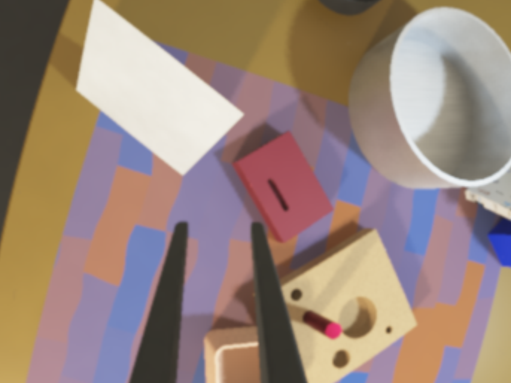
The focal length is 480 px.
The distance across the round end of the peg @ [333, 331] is 1.2 cm.
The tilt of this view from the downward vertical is 15°.
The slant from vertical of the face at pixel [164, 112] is 15°.
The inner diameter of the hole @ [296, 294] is 1.0 cm.
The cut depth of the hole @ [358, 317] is 1.5 cm.
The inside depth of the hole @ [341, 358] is 1.1 cm.
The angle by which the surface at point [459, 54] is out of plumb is 1°.
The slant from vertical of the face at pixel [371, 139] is 1°.
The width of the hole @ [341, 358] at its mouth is 1.6 cm.
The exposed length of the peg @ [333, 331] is 4.4 cm.
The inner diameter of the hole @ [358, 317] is 3.5 cm.
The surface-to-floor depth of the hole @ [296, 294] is 1.7 cm.
